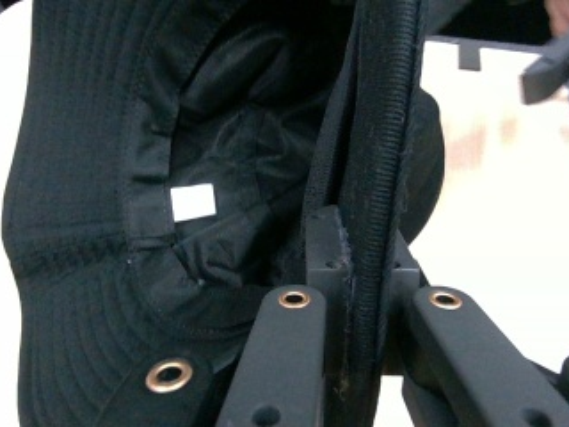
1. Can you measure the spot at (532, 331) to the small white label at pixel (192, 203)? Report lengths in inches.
8.7 in
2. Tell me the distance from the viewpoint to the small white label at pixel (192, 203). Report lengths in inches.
10.4 in
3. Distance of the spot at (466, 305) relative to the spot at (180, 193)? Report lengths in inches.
8.9 in
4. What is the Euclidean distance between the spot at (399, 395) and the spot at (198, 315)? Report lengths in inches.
4.5 in
